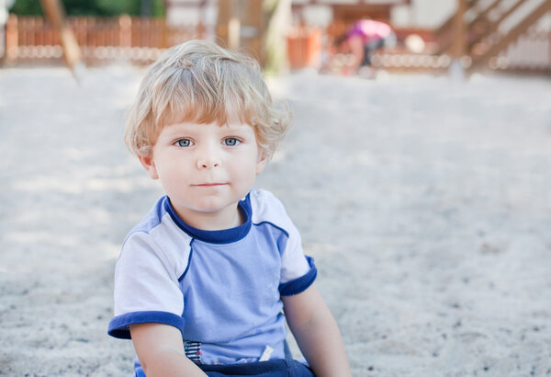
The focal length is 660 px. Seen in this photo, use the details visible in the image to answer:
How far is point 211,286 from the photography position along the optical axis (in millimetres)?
1504

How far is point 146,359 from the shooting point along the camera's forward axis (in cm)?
142

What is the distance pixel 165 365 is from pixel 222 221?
359 mm

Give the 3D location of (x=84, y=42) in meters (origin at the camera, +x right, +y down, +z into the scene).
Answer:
(-4.59, -3.51, 16.02)

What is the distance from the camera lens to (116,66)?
579 inches

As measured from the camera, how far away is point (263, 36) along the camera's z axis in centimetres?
895

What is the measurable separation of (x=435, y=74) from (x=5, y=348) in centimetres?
1185

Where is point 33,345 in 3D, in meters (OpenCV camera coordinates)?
(-0.81, 0.52, 2.21)

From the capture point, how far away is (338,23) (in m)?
18.8

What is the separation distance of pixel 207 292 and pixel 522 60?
1414 cm

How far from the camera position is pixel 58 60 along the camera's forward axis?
16000 mm

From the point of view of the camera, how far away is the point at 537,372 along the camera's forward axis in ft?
6.90

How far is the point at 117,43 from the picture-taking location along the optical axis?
16.1 metres

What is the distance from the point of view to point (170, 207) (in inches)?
61.5

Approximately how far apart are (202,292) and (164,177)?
27cm

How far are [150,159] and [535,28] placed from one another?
598 inches

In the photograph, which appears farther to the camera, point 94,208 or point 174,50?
point 94,208

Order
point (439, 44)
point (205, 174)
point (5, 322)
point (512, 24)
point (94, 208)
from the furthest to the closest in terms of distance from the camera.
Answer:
point (512, 24) → point (439, 44) → point (94, 208) → point (5, 322) → point (205, 174)

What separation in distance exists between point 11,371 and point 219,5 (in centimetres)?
642

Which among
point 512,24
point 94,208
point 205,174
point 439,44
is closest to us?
point 205,174

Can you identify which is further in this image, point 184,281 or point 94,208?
point 94,208

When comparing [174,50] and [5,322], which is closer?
[174,50]

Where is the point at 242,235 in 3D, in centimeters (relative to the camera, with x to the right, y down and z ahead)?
(-8, 11, 157)
